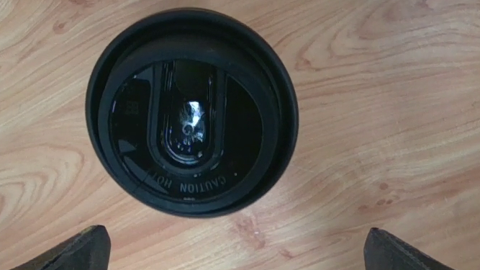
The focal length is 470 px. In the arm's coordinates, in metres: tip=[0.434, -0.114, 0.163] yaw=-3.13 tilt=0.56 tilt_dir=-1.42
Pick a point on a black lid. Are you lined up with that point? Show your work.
Black lid: pixel (192, 97)
Going straight down, the gripper lands at: (247, 188)
Gap right in the picture ≈ -0.021 m
Gap up in the picture ≈ 0.038 m
Picture right, in the arm's axes = (cos(yaw), sin(yaw)) = (cos(-3.13), sin(-3.13)) = (-1.000, -0.012)
Picture up, in the arm's axes = (-sin(yaw), cos(yaw)) = (0.012, -1.000)
Move = gap right * picture right + gap up * picture up = -0.021 * (-1.000, -0.012) + 0.038 * (0.012, -1.000) = (0.021, -0.038) m
Target = tip + move = (0.434, -0.114) + (0.021, -0.038) = (0.455, -0.152) m
Length of the move = sqrt(0.021^2 + (-0.038)^2) = 0.043 m
Lined up (within 0.02 m)? 0.043 >= 0.02, so no
